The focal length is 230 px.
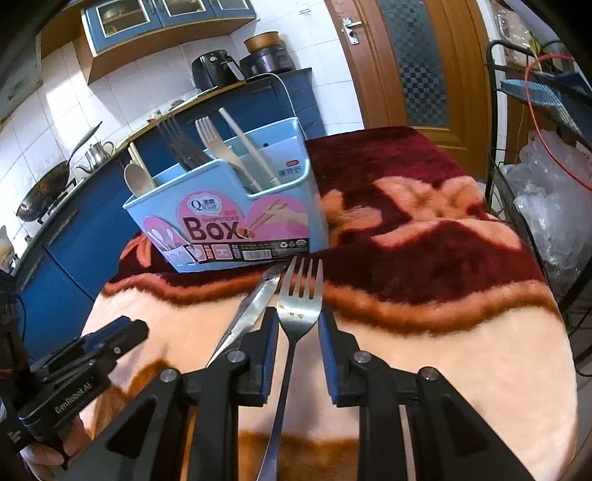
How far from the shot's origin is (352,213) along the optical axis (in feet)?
0.749

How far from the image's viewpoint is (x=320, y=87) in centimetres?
116.5

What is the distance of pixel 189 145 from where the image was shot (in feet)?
0.465

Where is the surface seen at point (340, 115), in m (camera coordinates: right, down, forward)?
(0.288, -0.935, 1.273)

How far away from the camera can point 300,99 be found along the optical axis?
3.715 ft

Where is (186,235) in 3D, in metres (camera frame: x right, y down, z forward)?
(-0.103, -0.021, 0.194)

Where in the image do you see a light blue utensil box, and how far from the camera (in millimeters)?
(237, 215), 174 millimeters

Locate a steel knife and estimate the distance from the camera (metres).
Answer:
[252,311], 0.171 metres

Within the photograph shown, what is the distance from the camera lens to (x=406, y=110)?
0.969 metres

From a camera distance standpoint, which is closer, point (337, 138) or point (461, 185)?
point (461, 185)

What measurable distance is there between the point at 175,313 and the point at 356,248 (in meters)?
0.179

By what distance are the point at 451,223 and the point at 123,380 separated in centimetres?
35.0

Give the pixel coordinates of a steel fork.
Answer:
(296, 315)

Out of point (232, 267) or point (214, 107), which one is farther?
point (214, 107)

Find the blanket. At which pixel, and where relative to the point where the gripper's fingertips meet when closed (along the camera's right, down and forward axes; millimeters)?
(426, 259), offset (97, -35, 23)

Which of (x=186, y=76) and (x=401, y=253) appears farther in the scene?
(x=186, y=76)

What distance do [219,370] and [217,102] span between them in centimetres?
99.8

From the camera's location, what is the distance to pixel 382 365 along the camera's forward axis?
0.073 meters

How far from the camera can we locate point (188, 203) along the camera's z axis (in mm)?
167

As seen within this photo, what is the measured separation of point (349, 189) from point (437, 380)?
0.221 metres

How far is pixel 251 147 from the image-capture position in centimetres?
18.4
